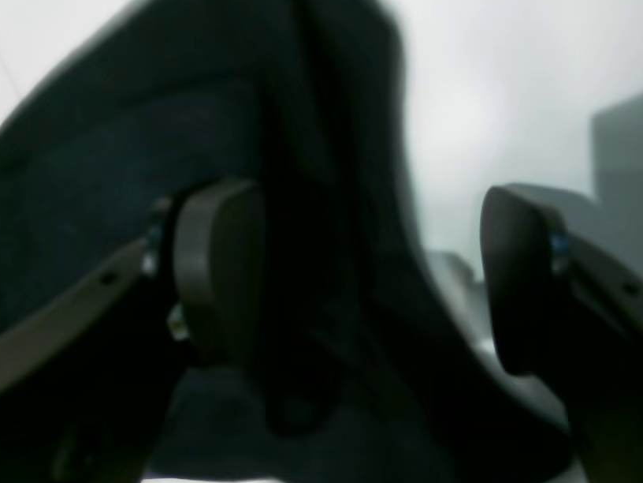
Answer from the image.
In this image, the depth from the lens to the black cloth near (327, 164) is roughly 12.0 centimeters.
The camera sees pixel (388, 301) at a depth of 12.3 centimeters.
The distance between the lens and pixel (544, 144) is 11.0 centimeters.
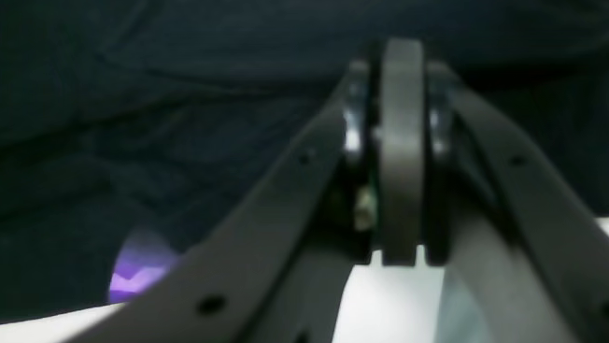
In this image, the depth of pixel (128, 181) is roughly 20.9 centimeters.
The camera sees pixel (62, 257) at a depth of 21.9 centimeters.
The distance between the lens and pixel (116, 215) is 21.1 centimeters.
